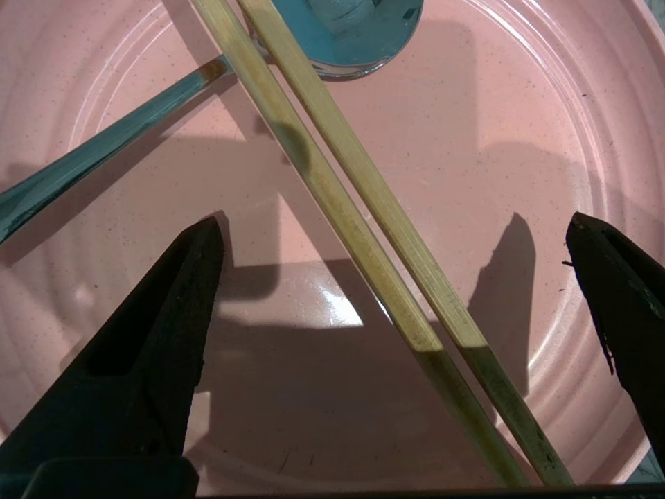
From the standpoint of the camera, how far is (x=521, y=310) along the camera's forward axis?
0.470 feet

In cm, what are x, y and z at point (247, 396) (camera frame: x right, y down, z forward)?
(-2.5, 4.4, 13.5)

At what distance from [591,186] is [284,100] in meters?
0.10

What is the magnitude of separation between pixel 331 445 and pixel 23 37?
0.449ft

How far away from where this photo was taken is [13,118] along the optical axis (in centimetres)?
12.1

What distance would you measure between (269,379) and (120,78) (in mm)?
99

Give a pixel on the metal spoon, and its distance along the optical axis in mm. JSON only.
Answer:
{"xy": [63, 174], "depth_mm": 117}

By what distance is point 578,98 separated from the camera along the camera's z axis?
142 millimetres

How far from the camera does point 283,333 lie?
0.14m

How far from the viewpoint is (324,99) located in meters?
0.11

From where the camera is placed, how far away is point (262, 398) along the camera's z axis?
5.34 inches

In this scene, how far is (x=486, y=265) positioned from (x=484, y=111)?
0.05m

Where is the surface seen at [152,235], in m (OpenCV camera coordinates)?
(-0.052, -0.004, 0.135)

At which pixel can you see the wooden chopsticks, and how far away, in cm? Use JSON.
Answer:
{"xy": [367, 202], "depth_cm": 11.0}

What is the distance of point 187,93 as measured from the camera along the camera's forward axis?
12.7 cm

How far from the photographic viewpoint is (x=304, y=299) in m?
0.14
